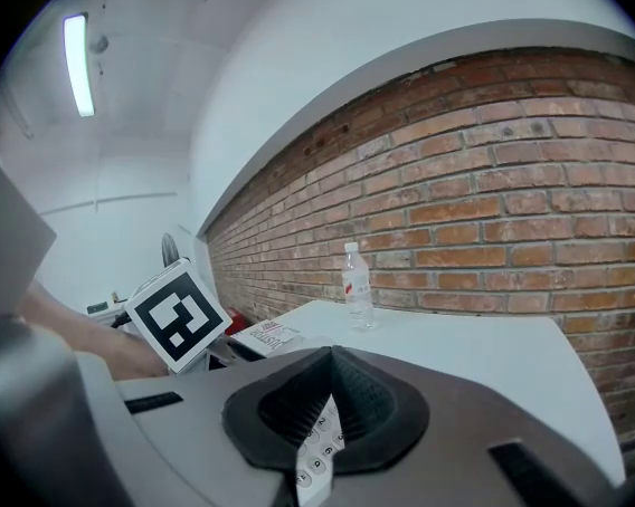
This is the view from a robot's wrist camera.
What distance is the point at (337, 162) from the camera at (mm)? Maybe 567 millimetres.
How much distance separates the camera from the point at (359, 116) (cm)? It's 47.4 centimetres away.
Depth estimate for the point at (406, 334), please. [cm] The camera is 34.4 centimetres from the point at (406, 334).
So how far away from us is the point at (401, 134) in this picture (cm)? Maybe 39.6 centimetres.
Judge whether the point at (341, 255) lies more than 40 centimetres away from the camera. Yes
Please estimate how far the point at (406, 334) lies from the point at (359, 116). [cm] roughly 67.2 centimetres
